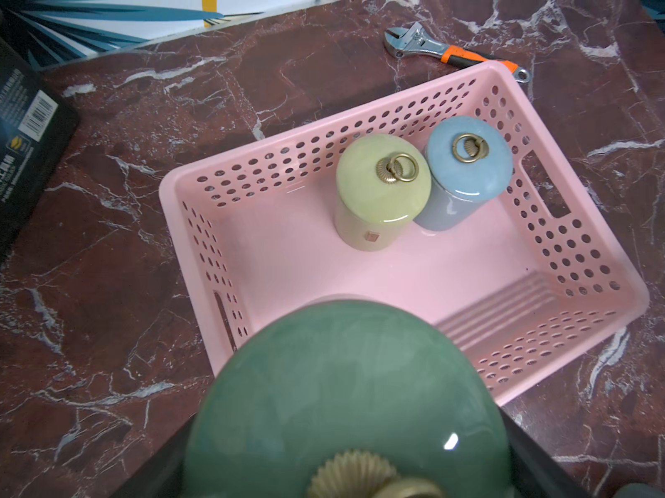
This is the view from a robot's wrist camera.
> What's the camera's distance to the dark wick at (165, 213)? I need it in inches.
Not found
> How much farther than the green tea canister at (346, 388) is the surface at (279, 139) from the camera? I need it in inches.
7.0
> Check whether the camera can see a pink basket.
Yes
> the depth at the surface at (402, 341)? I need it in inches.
2.7
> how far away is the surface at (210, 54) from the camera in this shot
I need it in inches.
14.1
